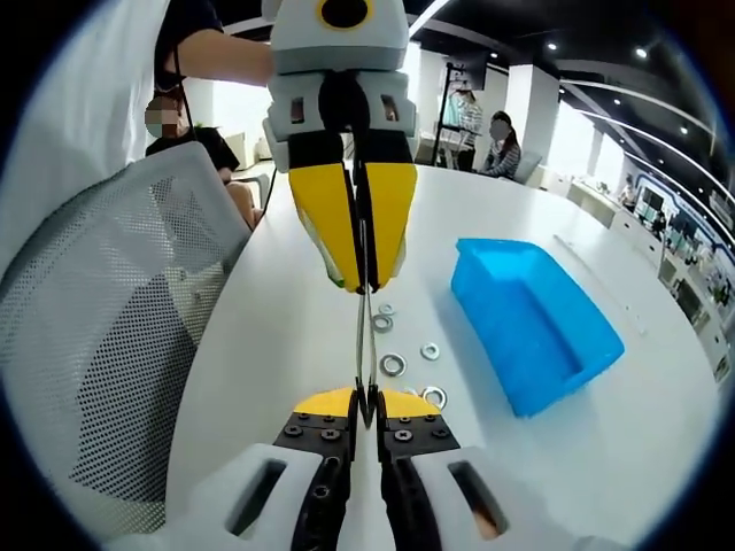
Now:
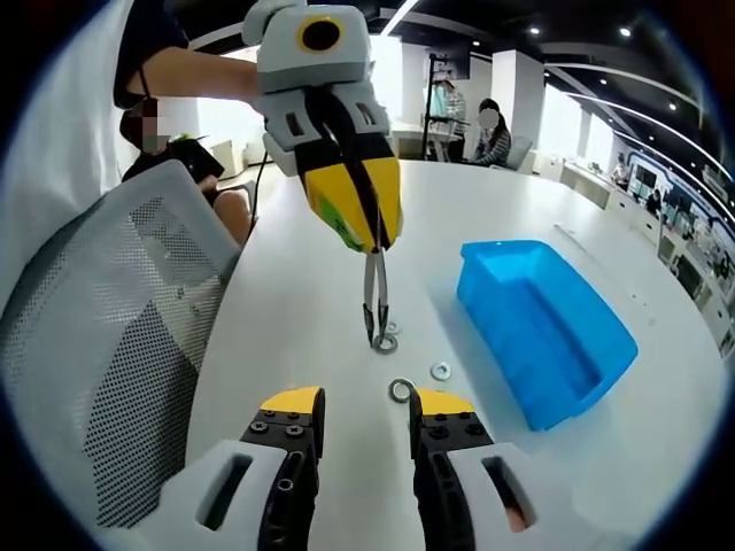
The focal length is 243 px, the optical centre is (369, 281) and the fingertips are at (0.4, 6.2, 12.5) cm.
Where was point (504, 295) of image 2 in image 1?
[497, 291]
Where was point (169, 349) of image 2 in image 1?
[172, 319]
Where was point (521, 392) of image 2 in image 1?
[506, 379]
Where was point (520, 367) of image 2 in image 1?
[507, 356]
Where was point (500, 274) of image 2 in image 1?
[494, 271]
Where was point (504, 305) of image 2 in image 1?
[496, 300]
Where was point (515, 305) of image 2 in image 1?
[506, 301]
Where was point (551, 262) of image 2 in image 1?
[545, 264]
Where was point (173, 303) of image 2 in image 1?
[176, 284]
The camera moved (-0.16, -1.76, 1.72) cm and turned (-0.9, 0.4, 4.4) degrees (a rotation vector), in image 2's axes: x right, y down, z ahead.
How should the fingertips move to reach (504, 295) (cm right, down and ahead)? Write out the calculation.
Same point in image 1: (497, 291)
Lens distortion: too large to triangulate
Estimated depth ~ 15.2 cm
Right of the camera ~ 9.5 cm
Down from the camera ~ 1.0 cm
From the fingertips = (right, down, depth) - fingertips = (9.5, 1.0, 15.2) - (0.4, 6.2, 12.5) = (9.1, -5.2, 2.7) cm
Between the fingers? no
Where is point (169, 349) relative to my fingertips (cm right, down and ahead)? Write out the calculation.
Same point in image 1: (172, 319)
Lens distortion: too large to triangulate
Estimated depth ~ 15.5 cm
Right of the camera ~ -17.8 cm
Down from the camera ~ 6.1 cm
From the fingertips = (right, down, depth) - fingertips = (-17.8, 6.1, 15.5) - (0.4, 6.2, 12.5) = (-18.2, -0.1, 3.0) cm
Between the fingers? no
